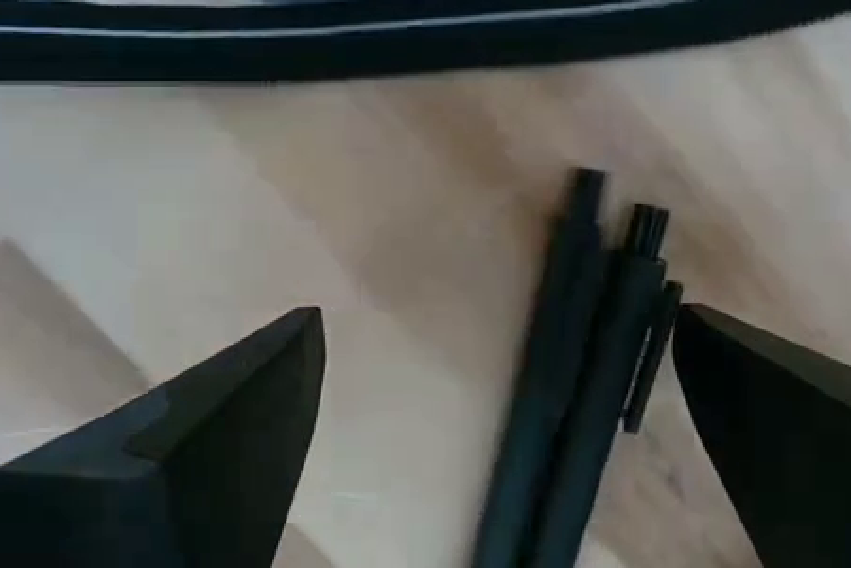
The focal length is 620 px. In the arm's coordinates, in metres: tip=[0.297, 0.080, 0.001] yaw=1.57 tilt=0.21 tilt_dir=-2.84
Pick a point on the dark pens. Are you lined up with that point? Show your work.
Dark pens: pixel (575, 368)
Spot straight below the gripper: (505, 317)
Error right in the picture ≈ 0.014 m
Error up in the picture ≈ -0.009 m
Picture right, in the arm's axes = (cos(yaw), sin(yaw)) = (cos(1.57), sin(1.57)) = (0.001, 1.000)
Picture up, in the arm's axes = (-sin(yaw), cos(yaw)) = (-1.000, 0.001)
Move = error right × picture right + error up × picture up = 0.014 × (0.001, 1.000) + (-0.009) × (-1.000, 0.001) = (0.009, 0.014) m
Target = tip + move = (0.297, 0.080) + (0.009, 0.014) = (0.306, 0.094) m
Length of the move = √(0.009² + 0.014²) = 0.017 m
Lined up (within 0.02 m)? 0.017 < 0.02, so yes
